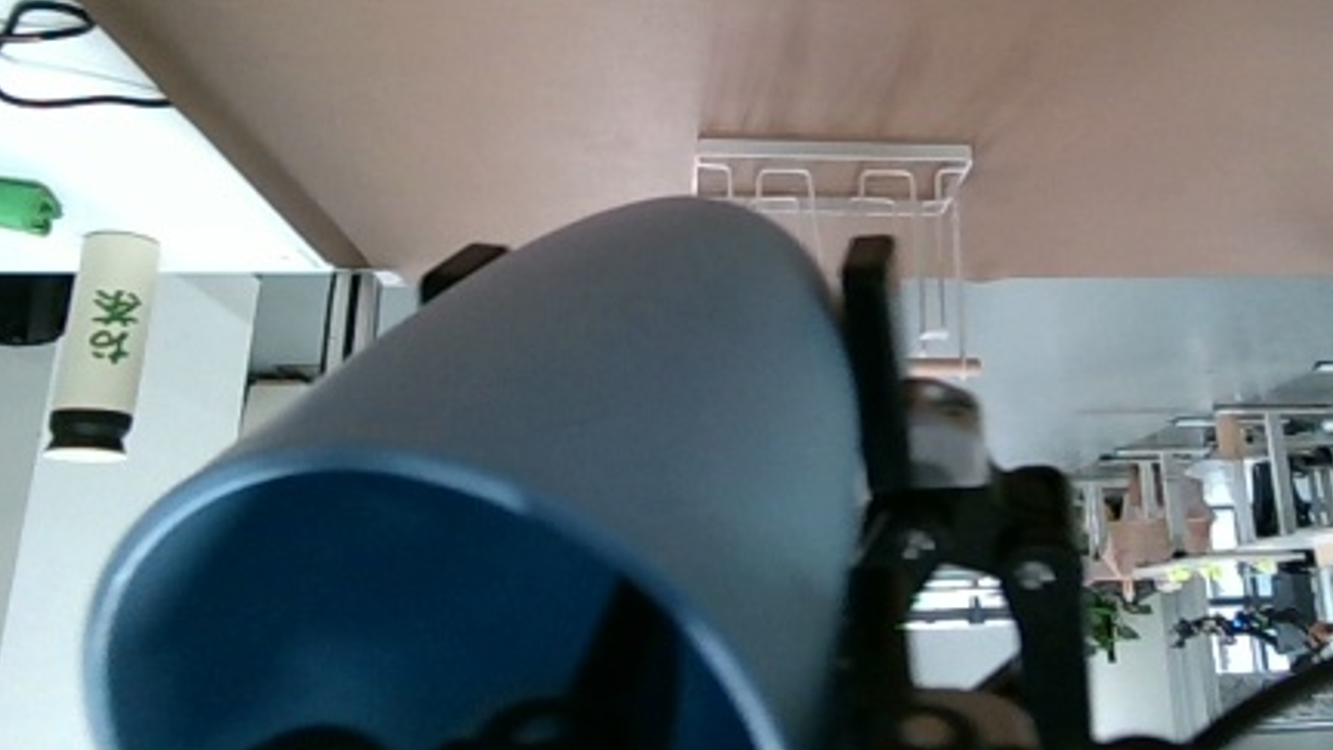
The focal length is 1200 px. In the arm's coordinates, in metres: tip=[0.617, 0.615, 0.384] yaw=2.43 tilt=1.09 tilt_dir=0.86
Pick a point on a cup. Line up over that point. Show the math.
Cup: pixel (563, 483)
Spot straight below the gripper: (763, 313)
Offset right in the picture ≈ -0.018 m
Offset up in the picture ≈ 0.050 m, ignoring height (the point only appears below the landing spot because of the viewpoint)
Picture right, in the arm's axes = (cos(yaw), sin(yaw)) = (cos(2.43), sin(2.43)) = (-0.757, 0.653)
Picture up, in the arm's axes = (-sin(yaw), cos(yaw)) = (-0.653, -0.757)
Move = offset right × picture right + offset up × picture up = -0.018 × (-0.757, 0.653) + 0.050 × (-0.653, -0.757) = (-0.019, -0.050) m
Target = tip + move = (0.617, 0.615) + (-0.019, -0.050) = (0.598, 0.565) m
Length of the move = √((-0.019)² + (-0.050)²) = 0.053 m
Lined up before the move (within 0.02 m)? 0.053 ≥ 0.02, so no
